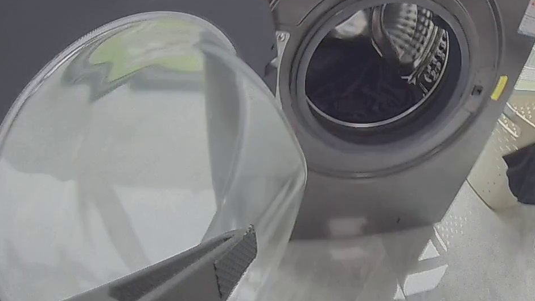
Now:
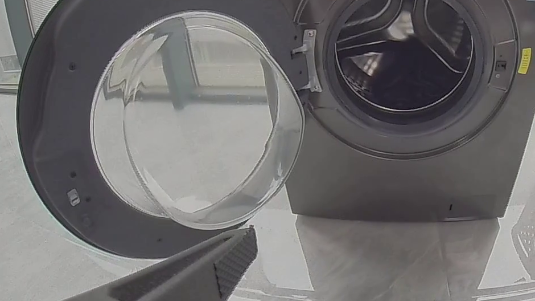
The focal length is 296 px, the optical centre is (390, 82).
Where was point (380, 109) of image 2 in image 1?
[337, 123]
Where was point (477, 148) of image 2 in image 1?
[435, 165]
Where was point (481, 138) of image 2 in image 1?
[441, 156]
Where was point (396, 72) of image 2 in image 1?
[350, 78]
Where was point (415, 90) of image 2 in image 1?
[372, 101]
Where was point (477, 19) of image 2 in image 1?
[469, 43]
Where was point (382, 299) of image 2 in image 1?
out of view
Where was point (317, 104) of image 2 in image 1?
hidden
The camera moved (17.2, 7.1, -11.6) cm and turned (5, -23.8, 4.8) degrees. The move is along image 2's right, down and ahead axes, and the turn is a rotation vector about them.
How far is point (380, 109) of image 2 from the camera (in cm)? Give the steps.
In image 1: (337, 123)
Lens distortion: small
Corrected for the turn = (337, 123) rotated by (-5, 23.8, -4.8) degrees = (467, 150)
Disparity in x = 467 - 380 = 87 px
Pixels from centre = 467 - 390 = 77 px
Depth = (focal length * move right - pixels from centre * move ahead) / disparity = (296 * 17.2 - 77 * (-11.6)) / 87 = (5091.2 - (-893.2)) / 87 = 5984.4 / 87 = 68.8 cm
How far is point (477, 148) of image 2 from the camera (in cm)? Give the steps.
In image 1: (435, 165)
Lens distortion: small
Corrected for the turn = (435, 165) rotated by (-5, 23.8, -4.8) degrees = (593, 201)
Disparity in x = 593 - 477 = 116 px
Pixels from centre = 593 - 390 = 203 px
Depth = (focal length * move right - pixels from centre * move ahead) / disparity = (296 * 17.2 - 203 * (-11.6)) / 116 = (5091.2 - (-2354.8)) / 116 = 7446 / 116 = 64.2 cm
